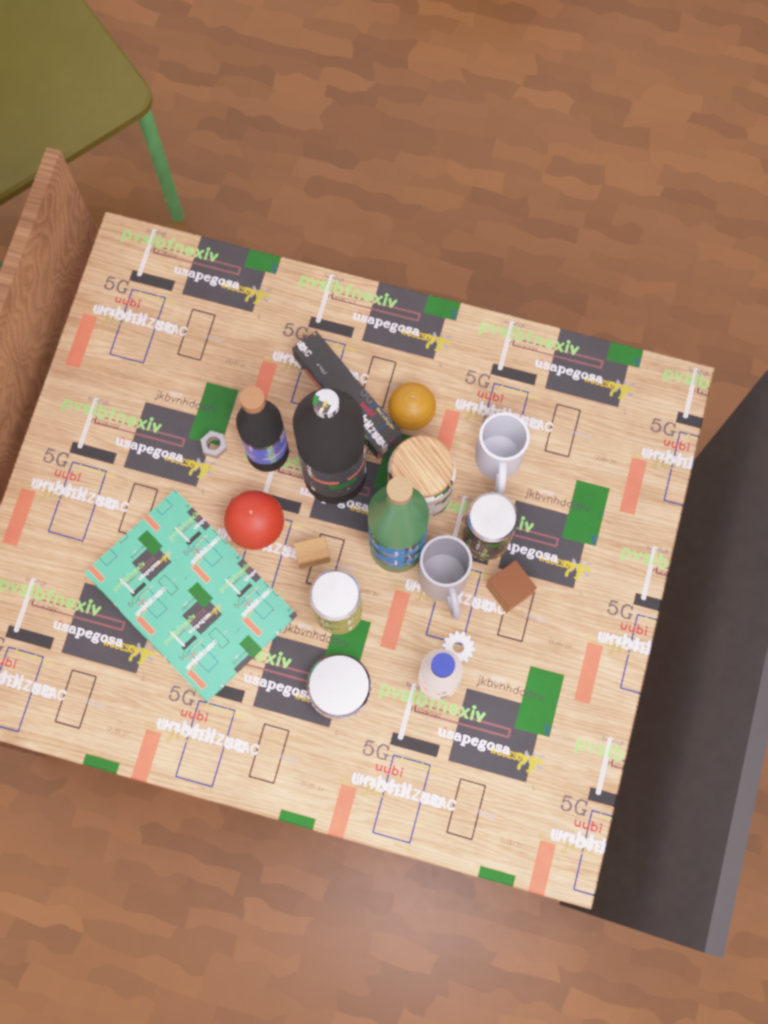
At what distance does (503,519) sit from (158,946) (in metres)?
1.254

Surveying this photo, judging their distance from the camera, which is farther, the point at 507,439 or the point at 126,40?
the point at 126,40

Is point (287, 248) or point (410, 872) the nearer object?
point (410, 872)

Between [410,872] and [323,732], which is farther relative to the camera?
[410,872]

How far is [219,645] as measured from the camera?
1785mm

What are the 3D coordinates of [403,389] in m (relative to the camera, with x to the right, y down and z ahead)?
(0.027, -0.168, 1.824)

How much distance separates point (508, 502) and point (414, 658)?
9.93 inches

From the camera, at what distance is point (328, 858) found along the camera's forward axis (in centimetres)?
252.4

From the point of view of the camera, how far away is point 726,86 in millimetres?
2925

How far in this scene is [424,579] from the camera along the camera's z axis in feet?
5.695

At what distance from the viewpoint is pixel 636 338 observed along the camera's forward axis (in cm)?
278.1

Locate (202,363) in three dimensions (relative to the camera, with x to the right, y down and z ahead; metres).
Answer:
(-0.258, -0.211, 1.893)

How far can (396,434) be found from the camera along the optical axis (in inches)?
71.87

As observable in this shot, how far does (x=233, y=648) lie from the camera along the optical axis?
1784 millimetres

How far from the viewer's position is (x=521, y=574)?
1772 mm

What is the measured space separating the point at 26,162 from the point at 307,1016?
1634 millimetres

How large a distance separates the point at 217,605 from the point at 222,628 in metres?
0.032
